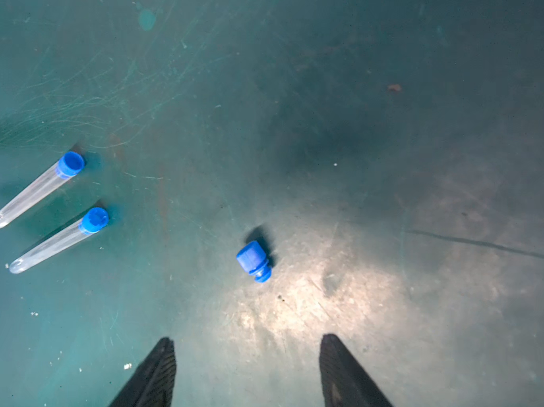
Input: Right or left: which way to slide the gripper toward the blue stopper at pixel (71, 164)? Answer in JSON.
Output: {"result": "left"}
Input: Vertical misalignment, gripper frame, to the blue stopper at pixel (71, 164): how much and which way in cm? Answer in JSON. Use signs: + is down.
Output: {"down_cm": -2.0}
Input: Along the viewing direction, how far away is the loose stopper at pixel (254, 261) in cm? Answer in JSON.
Output: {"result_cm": 15.1}
Input: How far sideways must you move the gripper to be aligned with the loose stopper at pixel (254, 261) in cm? Answer in JSON. Positive means right.
Output: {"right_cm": 0.6}
Input: How much further along its pointing direction must the tool tip go to reach the level of the blue stopper at pixel (71, 164) in cm? Answer in JSON.
Output: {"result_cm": 13.5}
